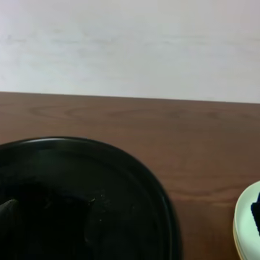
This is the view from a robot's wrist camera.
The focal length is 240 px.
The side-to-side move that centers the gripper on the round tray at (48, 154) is 14 centimeters to the left.
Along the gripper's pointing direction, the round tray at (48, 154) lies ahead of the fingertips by 27 centimeters.
